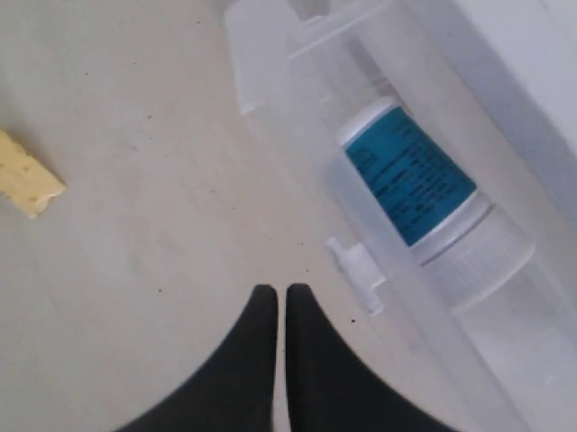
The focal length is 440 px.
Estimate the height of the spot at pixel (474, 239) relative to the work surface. It's 14.9 cm up.
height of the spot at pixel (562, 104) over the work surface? It's 23.7 cm up.
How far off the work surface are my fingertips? I'd estimate 21.0 cm.
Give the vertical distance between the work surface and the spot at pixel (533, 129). Its height is 23.2 cm.
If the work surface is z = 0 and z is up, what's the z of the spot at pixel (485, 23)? Its height is 23.8 cm.
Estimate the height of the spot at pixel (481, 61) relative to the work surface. It's 23.3 cm up.
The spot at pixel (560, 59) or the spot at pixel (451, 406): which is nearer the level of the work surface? It's the spot at pixel (451, 406).
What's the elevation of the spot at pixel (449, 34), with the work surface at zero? Its height is 23.0 cm.
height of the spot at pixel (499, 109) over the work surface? It's 22.8 cm up.
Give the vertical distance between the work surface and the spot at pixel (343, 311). It's 0.0 cm up.
